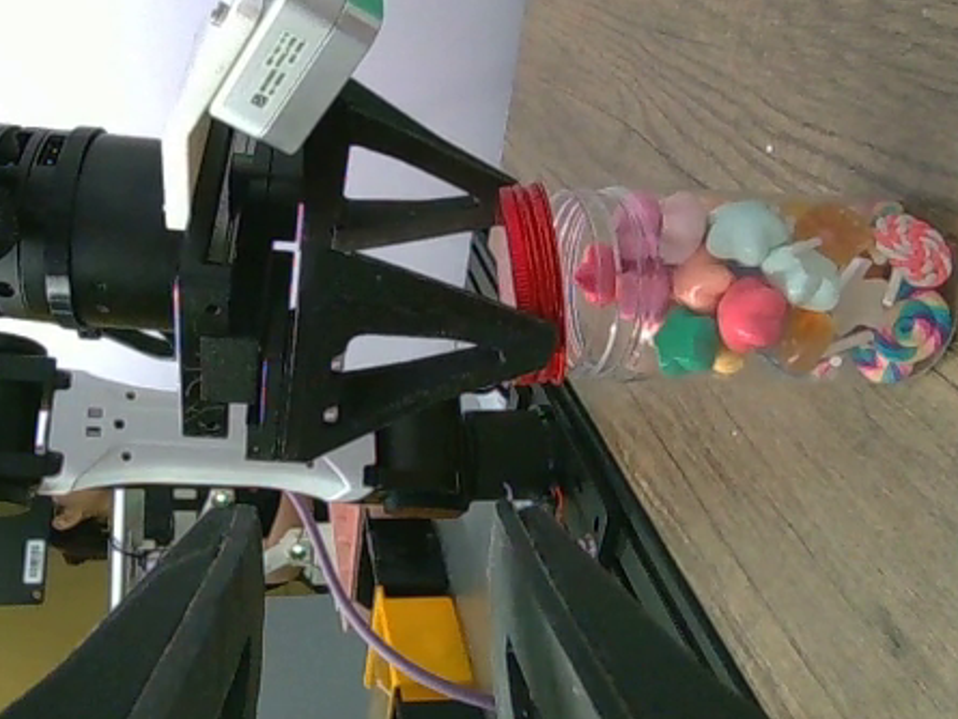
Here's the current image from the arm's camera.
jaw tip to the jar @ column 683, row 283 distance: 18.9cm
